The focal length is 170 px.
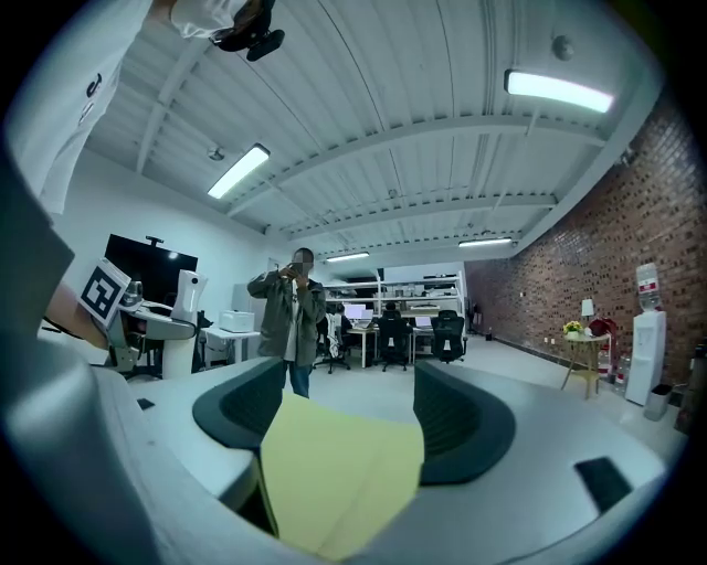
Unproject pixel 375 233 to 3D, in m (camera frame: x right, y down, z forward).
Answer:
(0.598, -1.013, 3.687)

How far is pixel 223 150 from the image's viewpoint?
1477mm

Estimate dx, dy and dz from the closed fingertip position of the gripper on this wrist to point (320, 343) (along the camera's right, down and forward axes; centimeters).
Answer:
(-46.4, 107.0, 262.0)

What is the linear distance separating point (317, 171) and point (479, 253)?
4.178 metres

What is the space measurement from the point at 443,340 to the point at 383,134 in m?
2.797

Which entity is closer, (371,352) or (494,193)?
(494,193)

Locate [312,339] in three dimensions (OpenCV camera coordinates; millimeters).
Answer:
(-266, 449, 1168)

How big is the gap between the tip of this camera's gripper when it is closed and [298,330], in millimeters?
1090

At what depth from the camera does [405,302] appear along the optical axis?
3.907 metres

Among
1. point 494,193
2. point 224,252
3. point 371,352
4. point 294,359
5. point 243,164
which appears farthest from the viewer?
point 371,352

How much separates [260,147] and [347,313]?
3316mm

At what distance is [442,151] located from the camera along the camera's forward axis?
1.518 meters

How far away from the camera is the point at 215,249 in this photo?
2.478 m

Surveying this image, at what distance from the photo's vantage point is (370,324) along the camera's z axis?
3.419 meters

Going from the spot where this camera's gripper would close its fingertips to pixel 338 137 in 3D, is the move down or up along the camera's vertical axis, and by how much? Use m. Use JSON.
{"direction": "up", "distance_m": 1.575}

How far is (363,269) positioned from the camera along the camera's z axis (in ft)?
15.465

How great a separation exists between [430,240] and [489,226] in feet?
4.557

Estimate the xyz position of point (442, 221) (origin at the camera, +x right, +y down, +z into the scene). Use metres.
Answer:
(1.847, -1.121, 2.952)

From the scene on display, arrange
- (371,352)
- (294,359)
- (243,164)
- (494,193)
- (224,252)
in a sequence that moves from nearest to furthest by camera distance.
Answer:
(294,359) → (243,164) → (494,193) → (224,252) → (371,352)

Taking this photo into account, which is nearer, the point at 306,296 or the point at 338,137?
the point at 306,296

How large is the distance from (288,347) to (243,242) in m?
2.783

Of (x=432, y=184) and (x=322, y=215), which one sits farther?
(x=322, y=215)

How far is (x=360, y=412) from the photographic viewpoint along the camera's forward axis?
143.8 centimetres

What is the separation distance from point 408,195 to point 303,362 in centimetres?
260.7

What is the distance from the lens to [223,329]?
5.992 ft

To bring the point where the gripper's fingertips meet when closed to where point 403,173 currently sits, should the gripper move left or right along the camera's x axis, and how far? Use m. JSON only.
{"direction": "right", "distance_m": 0.740}

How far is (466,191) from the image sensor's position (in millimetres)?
2075
